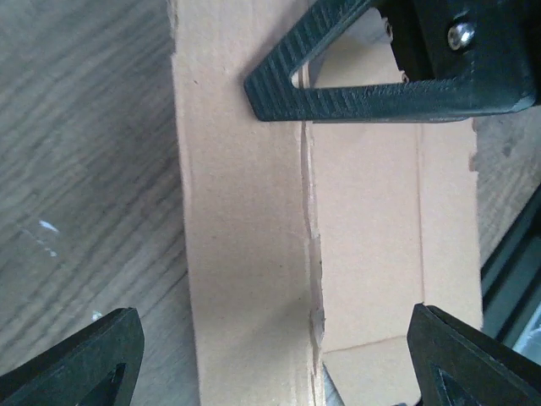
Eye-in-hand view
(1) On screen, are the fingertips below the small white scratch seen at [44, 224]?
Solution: yes
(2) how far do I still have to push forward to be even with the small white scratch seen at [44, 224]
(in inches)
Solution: 4.3 inches
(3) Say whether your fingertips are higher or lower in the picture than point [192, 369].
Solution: higher
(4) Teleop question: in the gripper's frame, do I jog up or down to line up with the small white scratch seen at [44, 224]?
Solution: down
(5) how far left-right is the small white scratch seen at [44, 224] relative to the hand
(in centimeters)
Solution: 14.5 centimeters left
